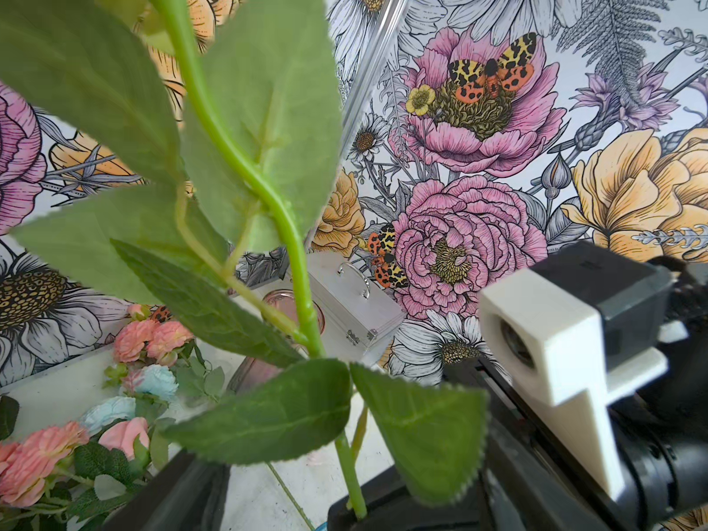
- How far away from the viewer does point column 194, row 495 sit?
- Close to 6.9 cm.
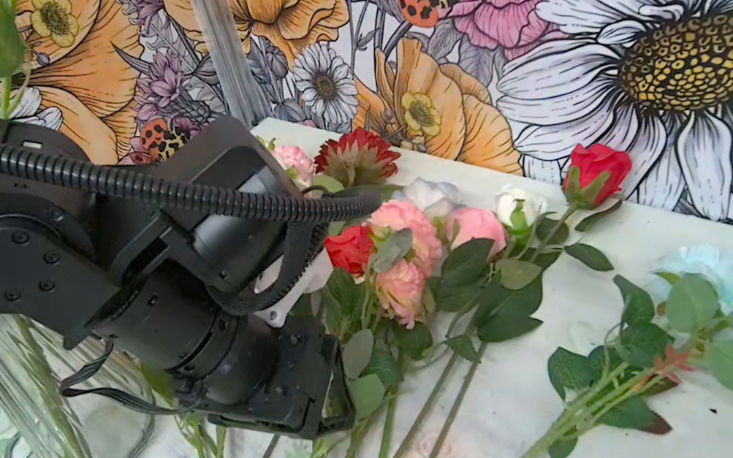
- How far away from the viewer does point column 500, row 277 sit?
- Close to 46.3 cm.
